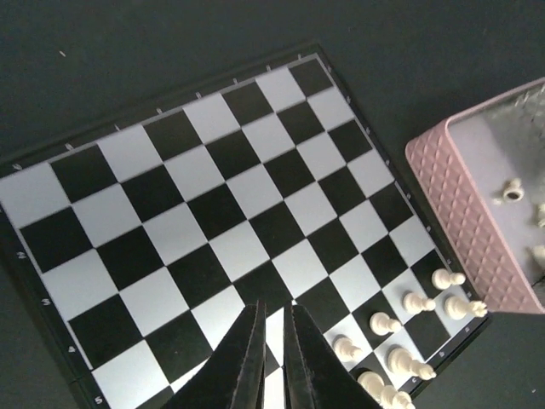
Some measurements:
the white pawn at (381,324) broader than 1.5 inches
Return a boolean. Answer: False
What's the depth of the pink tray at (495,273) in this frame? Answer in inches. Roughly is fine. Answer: The pink tray at (495,273) has a depth from the camera of 11 inches.
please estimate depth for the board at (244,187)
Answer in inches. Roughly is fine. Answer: The camera is separated from the board at (244,187) by 10 inches.
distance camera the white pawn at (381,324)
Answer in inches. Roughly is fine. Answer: In camera coordinates, the white pawn at (381,324) has a depth of 9 inches.
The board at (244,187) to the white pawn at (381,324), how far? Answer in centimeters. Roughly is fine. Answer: A string stretched from the board at (244,187) to the white pawn at (381,324) would measure 14 centimeters.
